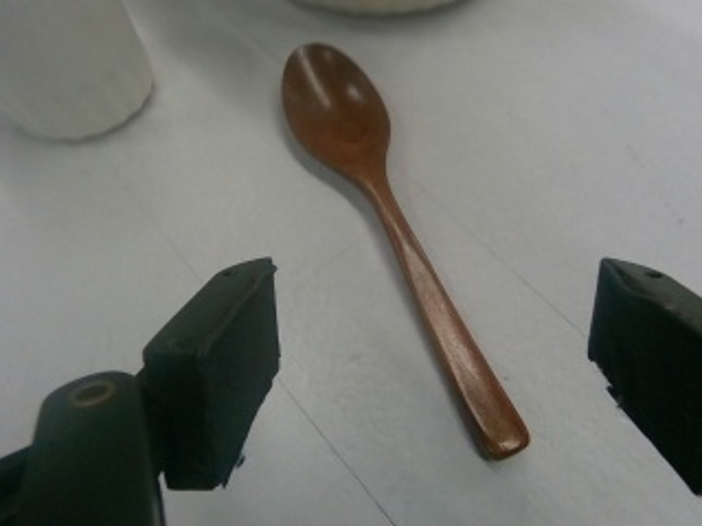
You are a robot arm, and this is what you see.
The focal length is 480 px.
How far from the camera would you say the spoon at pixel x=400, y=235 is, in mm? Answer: 183mm
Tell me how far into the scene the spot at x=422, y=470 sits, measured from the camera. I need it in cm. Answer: 15.5cm
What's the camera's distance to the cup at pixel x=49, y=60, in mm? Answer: 178mm
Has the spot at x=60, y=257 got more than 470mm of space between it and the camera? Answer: no
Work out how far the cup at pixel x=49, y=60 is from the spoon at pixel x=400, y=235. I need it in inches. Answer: 5.5in
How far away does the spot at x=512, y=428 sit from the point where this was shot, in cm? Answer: 15.3cm
